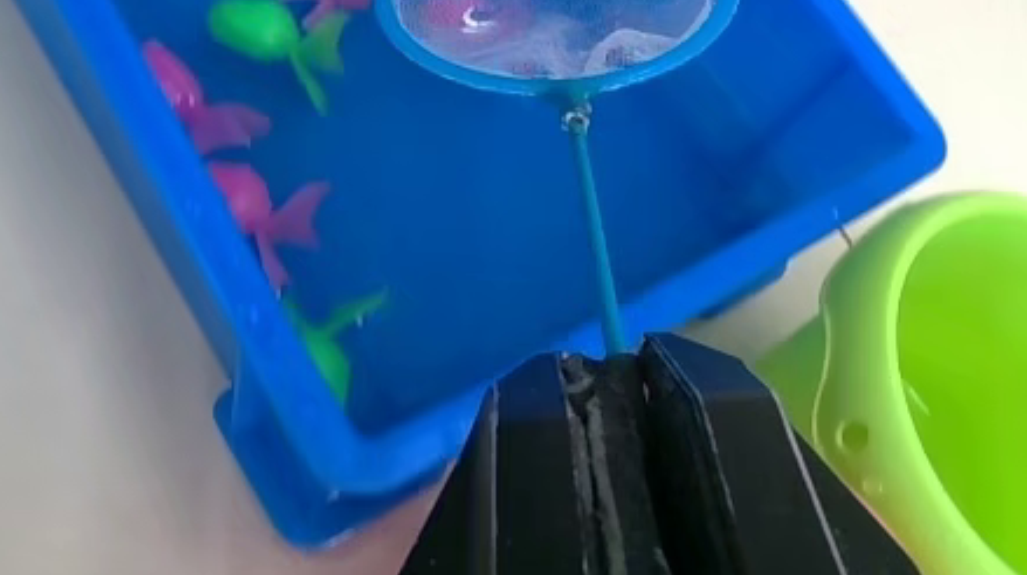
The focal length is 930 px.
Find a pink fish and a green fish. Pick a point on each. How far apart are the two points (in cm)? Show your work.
Pink fish: at (216, 125), depth ~ 24.3 cm
Green fish: at (258, 26), depth ~ 24.7 cm
Offset in the image plane ~ 2.9 cm
Depth offset = 24.7 - 24.3 = 0.4 cm
Straight-line distance = sqrt(offset in the image plane**2 + depth offset**2) = sqrt(2.9**2 + 0.4**2) = 2.9 cm
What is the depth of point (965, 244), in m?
0.234
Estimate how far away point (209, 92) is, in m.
0.248
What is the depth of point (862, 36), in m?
0.256
